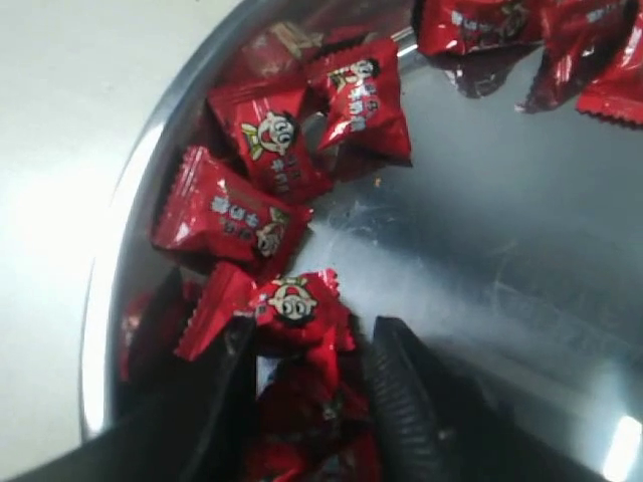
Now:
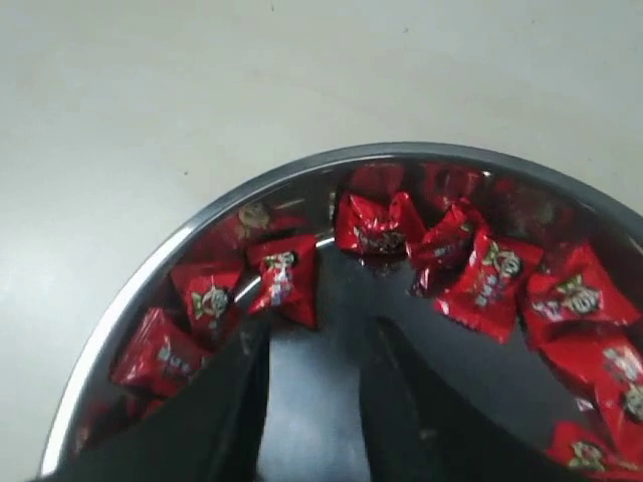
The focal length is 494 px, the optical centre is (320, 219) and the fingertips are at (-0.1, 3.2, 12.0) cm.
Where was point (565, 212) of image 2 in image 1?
out of view
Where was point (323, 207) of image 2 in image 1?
out of view
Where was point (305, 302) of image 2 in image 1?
[398, 123]
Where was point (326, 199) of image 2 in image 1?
out of view
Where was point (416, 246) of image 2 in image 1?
[558, 12]
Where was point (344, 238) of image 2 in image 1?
[433, 37]
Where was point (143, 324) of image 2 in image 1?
[184, 170]
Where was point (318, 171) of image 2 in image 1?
out of view
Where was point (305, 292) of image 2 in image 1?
[396, 108]
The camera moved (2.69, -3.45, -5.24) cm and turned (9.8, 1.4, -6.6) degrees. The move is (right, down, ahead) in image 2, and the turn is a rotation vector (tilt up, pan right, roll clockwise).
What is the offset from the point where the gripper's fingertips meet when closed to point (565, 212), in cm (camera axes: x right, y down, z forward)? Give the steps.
In image 1: out of view, so can't triangulate
Estimated depth ≈ 18.7 cm
Right of the camera = (x - centre x) · depth / focal length = (565 - 320) · 18.7 / 494 = 9.3 cm
Down from the camera = (y - centre y) · depth / focal length = (212 - 219) · 18.7 / 494 = -0.3 cm
From the fingertips = (right, down, depth) - fingertips = (9.3, -0.3, 18.7) - (-0.1, 3.2, 12.0) = (9.4, -3.5, 6.7) cm
Between the fingers? no
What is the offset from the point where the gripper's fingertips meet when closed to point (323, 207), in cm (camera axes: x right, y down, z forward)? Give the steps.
In image 1: out of view, so can't triangulate
Estimated depth ≈ 21.6 cm
Right of the camera = (x - centre x) · depth / focal length = (323 - 320) · 21.6 / 494 = 0.1 cm
Down from the camera = (y - centre y) · depth / focal length = (207 - 219) · 21.6 / 494 = -0.5 cm
From the fingertips = (right, down, depth) - fingertips = (0.1, -0.5, 21.6) - (-0.1, 3.2, 12.0) = (0.2, -3.7, 9.6) cm
Between the fingers? no
